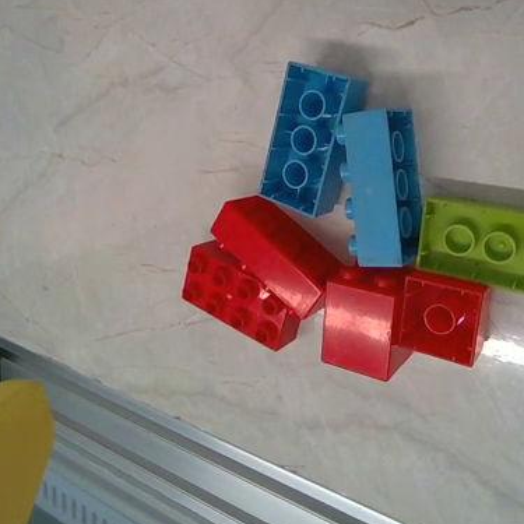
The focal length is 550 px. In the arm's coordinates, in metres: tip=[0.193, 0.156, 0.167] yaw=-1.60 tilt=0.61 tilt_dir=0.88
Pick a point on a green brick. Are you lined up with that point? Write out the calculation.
Green brick: at (514, 249)
Spot straight below the gripper: (479, 253)
Error right in the picture ~ 0.013 m
Error up in the picture ~ 0.002 m
Picture right, in the arm's axes = (cos(yaw), sin(yaw)) = (cos(-1.60), sin(-1.60)) = (-0.029, -1.000)
Picture up, in the arm's axes = (-sin(yaw), cos(yaw)) = (1.000, -0.029)
Move = error right * picture right + error up * picture up = 0.013 * (-0.029, -1.000) + 0.002 * (1.000, -0.029) = (0.002, -0.013) m
Target = tip + move = (0.193, 0.156) + (0.002, -0.013) = (0.195, 0.143) m
Distance to move = sqrt(0.002**2 + (-0.013)**2) = 0.013 m
Lined up (within 0.02 m)? 0.013 < 0.02, so yes
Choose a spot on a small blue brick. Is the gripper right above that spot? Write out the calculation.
Small blue brick: at (383, 204)
Spot straight below the gripper: (479, 253)
Error right in the picture ~ -0.035 m
Error up in the picture ~ 0.020 m
Picture right, in the arm's axes = (cos(yaw), sin(yaw)) = (cos(-1.60), sin(-1.60)) = (-0.029, -1.000)
Picture up, in the arm's axes = (-sin(yaw), cos(yaw)) = (1.000, -0.029)
Move = error right * picture right + error up * picture up = -0.035 * (-0.029, -1.000) + 0.020 * (1.000, -0.029) = (0.021, 0.034) m
Target = tip + move = (0.193, 0.156) + (0.021, 0.034) = (0.214, 0.190) m
Distance to move = sqrt(0.021**2 + 0.034**2) = 0.040 m
Lined up (within 0.02 m)? 0.040 >= 0.02, so no
